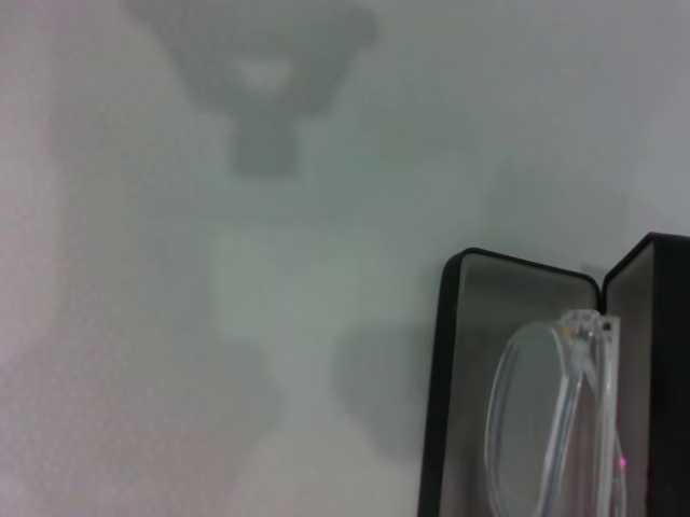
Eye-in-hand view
As the crow flies, the case at (466,357) to the point at (467,159) is 0.094 metres.
The case at (466,357) is at a depth of 0.272 metres.
The camera is separated from the point at (467,159) by 0.306 metres.
The point at (218,21) has a depth from the camera of 0.277 metres.
The camera sees the point at (413,278) at a depth of 0.283 metres.
The segment joining the point at (490,195) and the point at (218,21) has a length of 0.143 metres.
From the point at (413,278) to the point at (157,271) it is 0.106 metres.
From the viewpoint of this photo, the point at (369,425) is 0.262 metres away.
